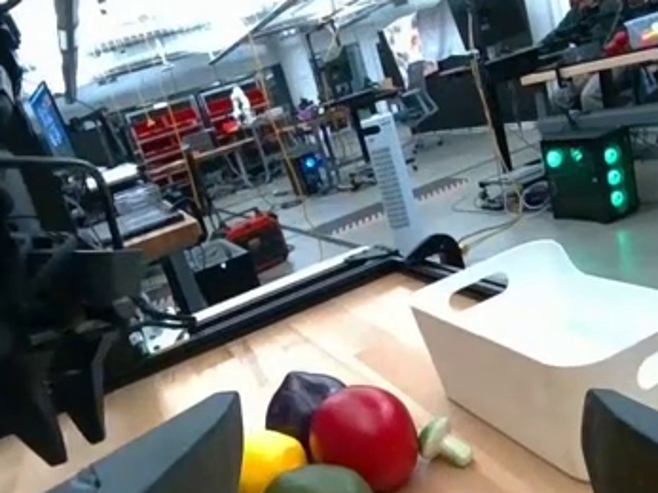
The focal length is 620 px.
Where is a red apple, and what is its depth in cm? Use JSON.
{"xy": [365, 437], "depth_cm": 37.4}
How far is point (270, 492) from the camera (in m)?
0.354
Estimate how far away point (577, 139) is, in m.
3.504
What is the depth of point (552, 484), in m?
0.351
